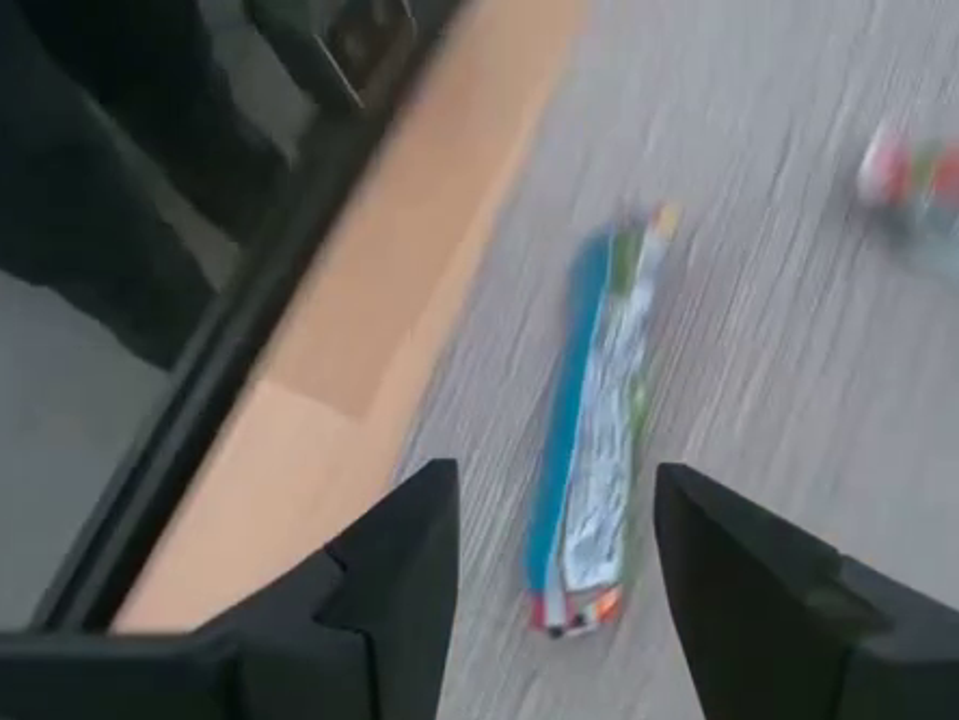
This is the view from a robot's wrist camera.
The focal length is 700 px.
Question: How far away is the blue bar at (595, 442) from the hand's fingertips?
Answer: 10.5 centimetres

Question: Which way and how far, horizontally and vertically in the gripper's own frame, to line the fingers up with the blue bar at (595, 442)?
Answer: right 1.9 centimetres, down 3.5 centimetres

